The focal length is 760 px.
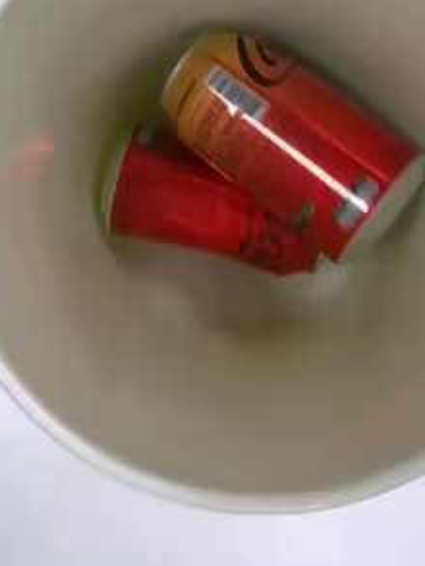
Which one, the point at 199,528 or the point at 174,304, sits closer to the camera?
the point at 174,304

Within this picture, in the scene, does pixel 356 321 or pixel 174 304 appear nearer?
pixel 356 321

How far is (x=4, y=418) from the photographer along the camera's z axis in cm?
48.2

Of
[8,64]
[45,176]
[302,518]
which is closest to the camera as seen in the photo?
[8,64]

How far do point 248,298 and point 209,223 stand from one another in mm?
71

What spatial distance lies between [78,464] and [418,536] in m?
0.212

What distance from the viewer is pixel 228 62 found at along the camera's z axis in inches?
13.19

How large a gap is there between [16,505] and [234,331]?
180mm

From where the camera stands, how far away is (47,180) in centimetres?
33.0

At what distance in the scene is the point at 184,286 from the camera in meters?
0.445

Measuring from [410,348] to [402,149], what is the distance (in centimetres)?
8.8

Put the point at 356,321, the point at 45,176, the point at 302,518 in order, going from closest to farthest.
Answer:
the point at 45,176, the point at 356,321, the point at 302,518

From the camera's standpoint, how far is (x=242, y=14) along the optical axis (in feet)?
1.094

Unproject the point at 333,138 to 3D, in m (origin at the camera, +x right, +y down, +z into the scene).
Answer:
(0.053, -0.064, 0.330)

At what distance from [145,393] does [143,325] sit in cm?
9.0

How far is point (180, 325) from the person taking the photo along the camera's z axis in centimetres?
42.8

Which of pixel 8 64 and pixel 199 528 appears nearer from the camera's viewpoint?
pixel 8 64

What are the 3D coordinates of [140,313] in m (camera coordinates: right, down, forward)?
(-0.039, 0.016, 0.412)

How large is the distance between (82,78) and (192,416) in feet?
0.483

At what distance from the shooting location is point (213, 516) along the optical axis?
48.5 cm

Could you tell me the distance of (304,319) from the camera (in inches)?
16.85

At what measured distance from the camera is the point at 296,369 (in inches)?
14.30

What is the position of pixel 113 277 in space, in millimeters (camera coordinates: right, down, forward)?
(-54, -4, 416)
